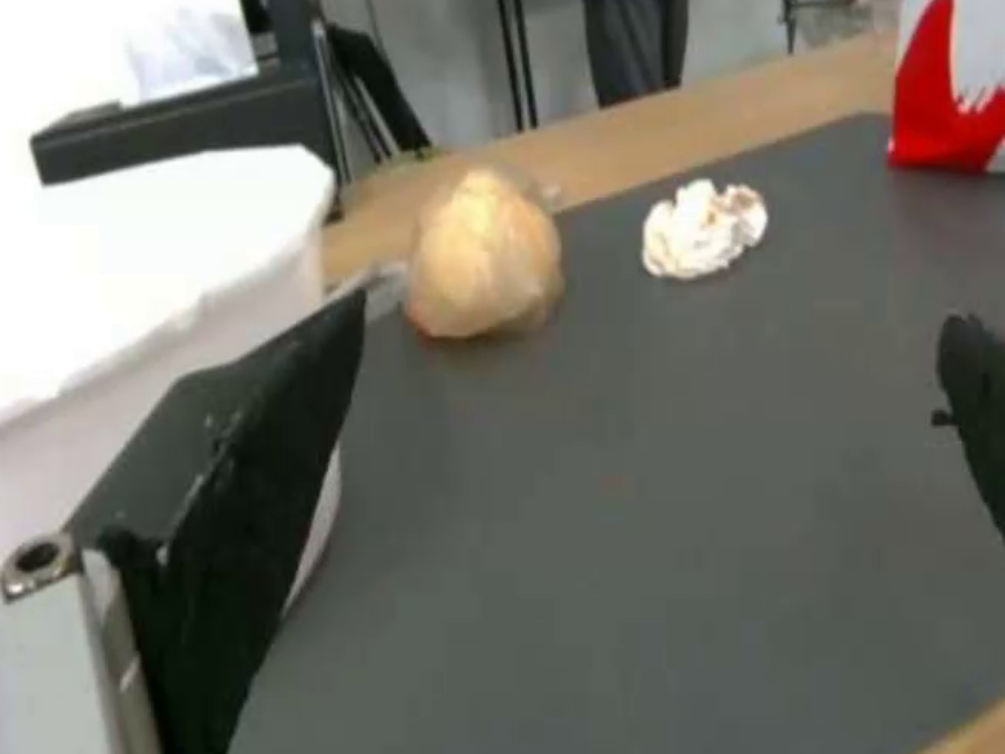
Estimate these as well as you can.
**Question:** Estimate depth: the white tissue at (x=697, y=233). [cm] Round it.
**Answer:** 39 cm.

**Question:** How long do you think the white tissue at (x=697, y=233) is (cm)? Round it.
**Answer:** 7 cm.

